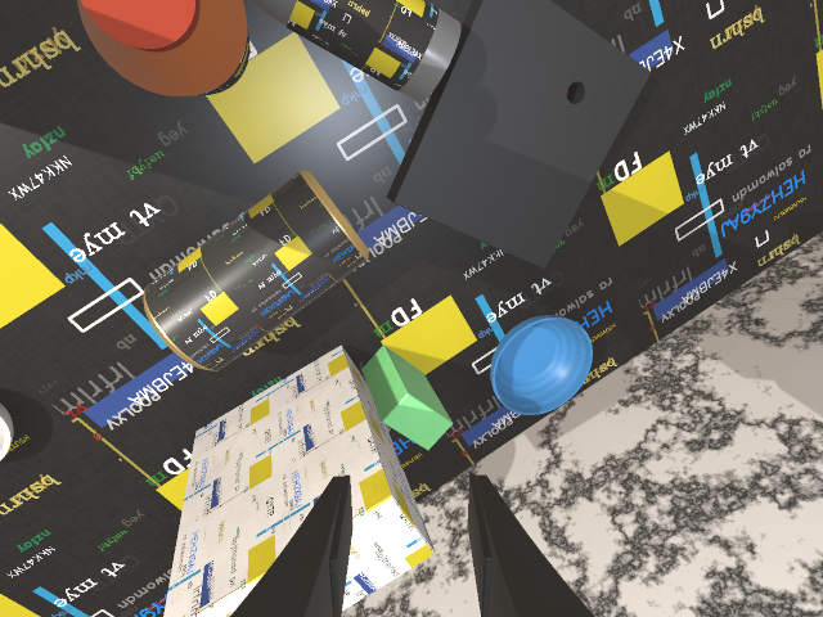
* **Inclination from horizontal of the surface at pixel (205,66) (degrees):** 66
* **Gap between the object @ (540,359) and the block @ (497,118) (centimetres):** 3.7
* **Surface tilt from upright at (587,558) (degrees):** 0
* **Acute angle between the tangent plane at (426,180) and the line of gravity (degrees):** 90
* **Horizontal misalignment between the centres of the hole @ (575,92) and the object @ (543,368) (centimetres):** 20.2
